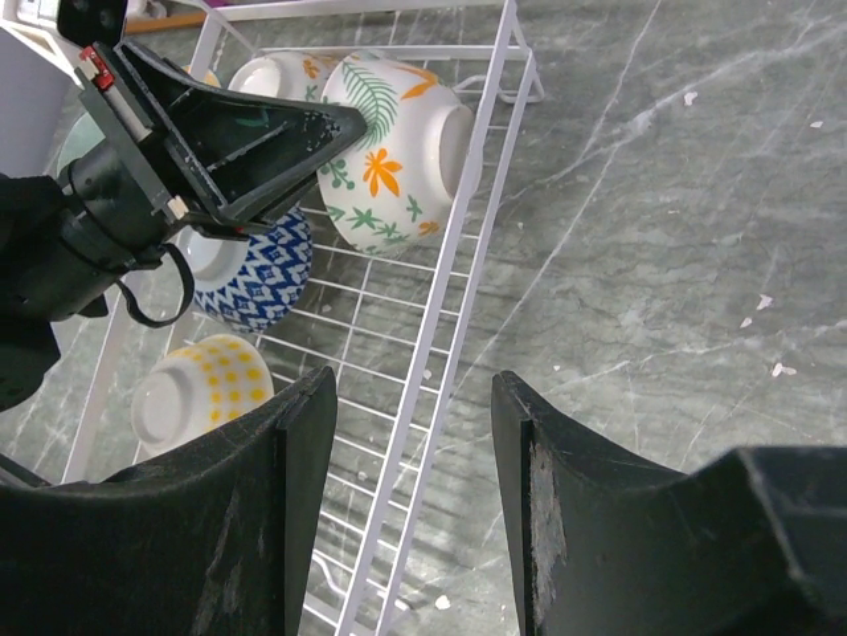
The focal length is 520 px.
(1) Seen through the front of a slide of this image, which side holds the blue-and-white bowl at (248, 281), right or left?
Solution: left
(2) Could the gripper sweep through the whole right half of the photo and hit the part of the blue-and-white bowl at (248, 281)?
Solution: no
